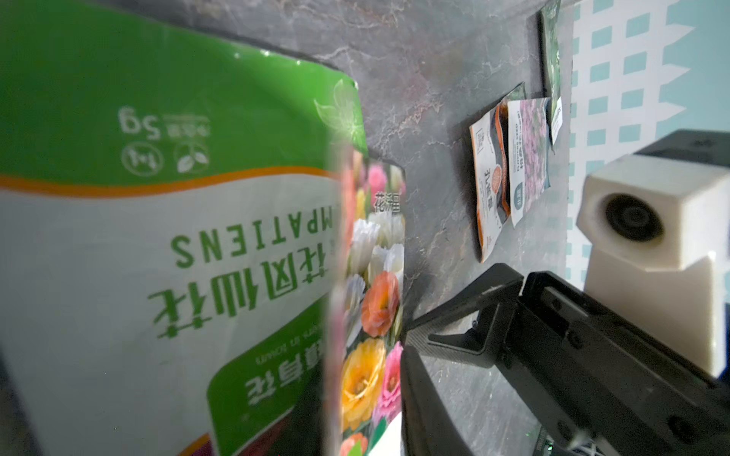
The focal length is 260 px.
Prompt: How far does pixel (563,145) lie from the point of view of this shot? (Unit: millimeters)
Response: approximately 480mm

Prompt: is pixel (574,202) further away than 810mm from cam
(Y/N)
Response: N

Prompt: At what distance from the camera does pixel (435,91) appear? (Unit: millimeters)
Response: approximately 157mm

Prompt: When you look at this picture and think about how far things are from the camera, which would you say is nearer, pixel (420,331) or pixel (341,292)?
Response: pixel (341,292)

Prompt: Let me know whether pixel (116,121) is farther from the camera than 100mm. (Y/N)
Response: N

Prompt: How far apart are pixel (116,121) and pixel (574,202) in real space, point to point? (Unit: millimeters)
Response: approximately 760mm

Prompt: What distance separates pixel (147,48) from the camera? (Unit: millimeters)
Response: approximately 63mm

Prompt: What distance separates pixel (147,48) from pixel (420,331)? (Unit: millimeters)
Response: approximately 154mm

